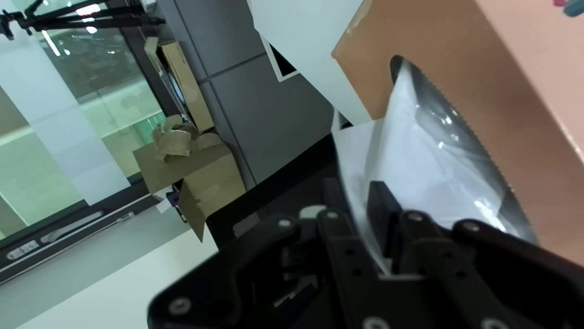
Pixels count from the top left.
- Is the spot at (552, 159) at less than 20 centimeters from the camera? True or false?
= true
- Is the tissue located at (424, 169) at less than 8.4 centimeters from the camera? True or false?
= false
- Is the spot at (289, 138) at less than 100 centimeters from the camera? True or false?
= false
- Is the spot at (101, 51) at less than 300 centimeters from the camera? True or false?
= true
- Is the spot at (548, 50) at less than 29 centimeters from the camera? True or false?
= true
